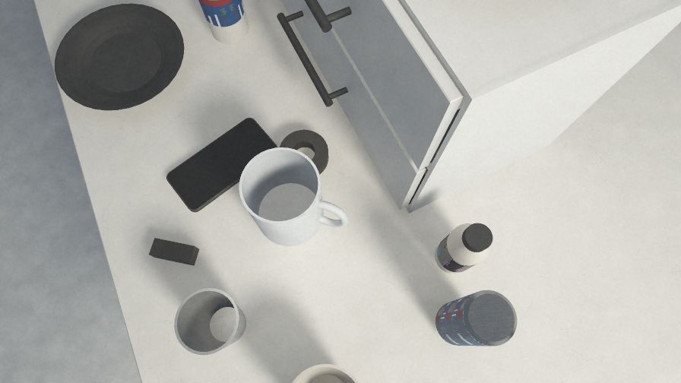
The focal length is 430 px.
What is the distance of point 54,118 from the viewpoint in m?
1.679

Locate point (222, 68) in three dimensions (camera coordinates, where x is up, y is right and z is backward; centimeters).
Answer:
(19.1, -18.3, -67.1)

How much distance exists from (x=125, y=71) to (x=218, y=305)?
39.2 cm

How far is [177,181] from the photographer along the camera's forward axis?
60.0cm

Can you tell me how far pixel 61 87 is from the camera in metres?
0.632

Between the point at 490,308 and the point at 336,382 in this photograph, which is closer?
the point at 490,308

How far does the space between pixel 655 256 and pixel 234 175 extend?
579 mm

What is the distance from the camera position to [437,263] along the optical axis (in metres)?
0.571

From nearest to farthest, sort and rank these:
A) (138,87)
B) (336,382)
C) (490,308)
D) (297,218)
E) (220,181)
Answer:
(490,308)
(297,218)
(336,382)
(220,181)
(138,87)

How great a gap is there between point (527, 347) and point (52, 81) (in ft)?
6.350

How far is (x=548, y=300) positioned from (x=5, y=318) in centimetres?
165.2

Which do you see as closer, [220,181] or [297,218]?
[297,218]

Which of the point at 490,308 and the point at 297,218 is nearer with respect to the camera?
the point at 490,308

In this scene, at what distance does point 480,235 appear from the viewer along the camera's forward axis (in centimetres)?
47.0

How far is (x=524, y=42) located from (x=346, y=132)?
1.083 feet

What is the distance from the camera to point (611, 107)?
0.653 meters

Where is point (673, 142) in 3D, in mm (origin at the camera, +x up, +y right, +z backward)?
(72, 488, -635)

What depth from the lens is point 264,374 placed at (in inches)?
20.74

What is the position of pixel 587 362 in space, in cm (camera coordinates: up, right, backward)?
(-21.1, 30.4, -53.4)

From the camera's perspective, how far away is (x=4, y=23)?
1.825 meters

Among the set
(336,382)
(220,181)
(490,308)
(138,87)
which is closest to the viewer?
(490,308)

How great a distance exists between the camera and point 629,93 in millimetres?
661

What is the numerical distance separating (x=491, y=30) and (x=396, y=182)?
9.48 inches
